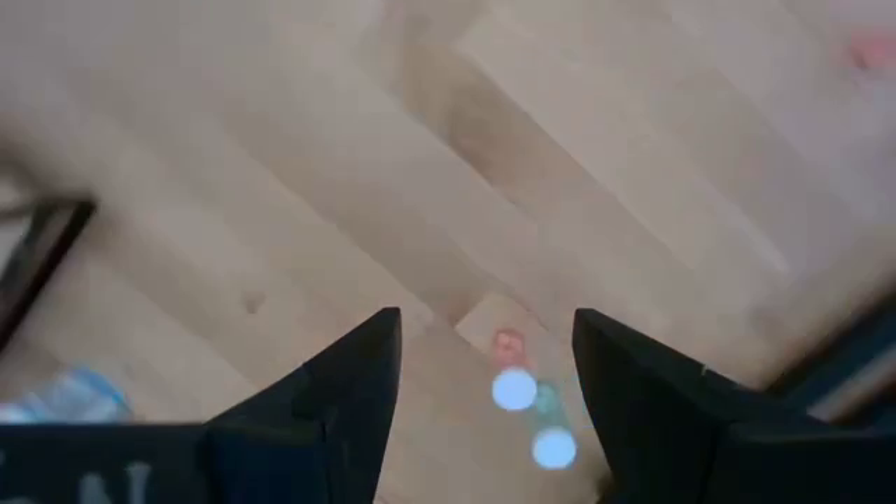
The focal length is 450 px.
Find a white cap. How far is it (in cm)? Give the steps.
Pixel: (514, 387)
Edges: (492, 389), (536, 389)
Size in pixels = 536 - 492 = 44 px
Actual size: about 2.7 cm
Distance from the camera = focal length * actual size / size in pixels = 450 * 2.7 / 44 = 27.6 cm
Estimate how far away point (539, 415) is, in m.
0.33
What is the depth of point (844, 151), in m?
0.28
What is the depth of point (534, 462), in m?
0.35
